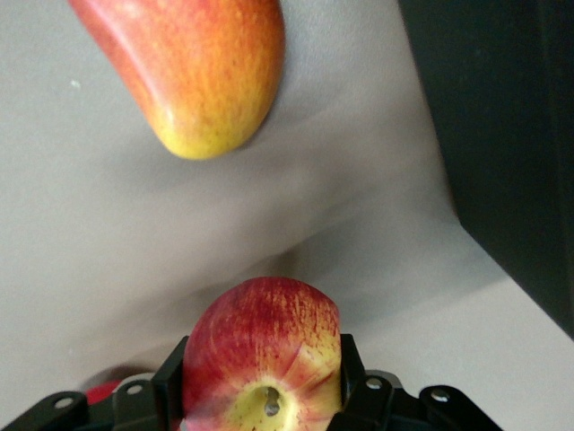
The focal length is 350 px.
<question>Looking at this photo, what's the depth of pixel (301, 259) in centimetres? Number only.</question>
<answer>18.6</answer>
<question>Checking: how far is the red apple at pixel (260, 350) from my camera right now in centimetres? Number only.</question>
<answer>12.0</answer>
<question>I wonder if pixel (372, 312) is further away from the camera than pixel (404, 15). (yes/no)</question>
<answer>yes</answer>
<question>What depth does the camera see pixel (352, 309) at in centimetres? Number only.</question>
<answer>20.2</answer>
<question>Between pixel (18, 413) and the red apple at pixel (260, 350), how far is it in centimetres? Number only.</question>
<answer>19.5</answer>
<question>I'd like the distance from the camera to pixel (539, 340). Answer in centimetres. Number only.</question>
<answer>22.3</answer>
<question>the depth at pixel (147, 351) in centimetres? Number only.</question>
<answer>20.2</answer>
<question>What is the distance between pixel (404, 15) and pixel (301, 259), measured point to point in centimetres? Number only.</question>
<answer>12.2</answer>
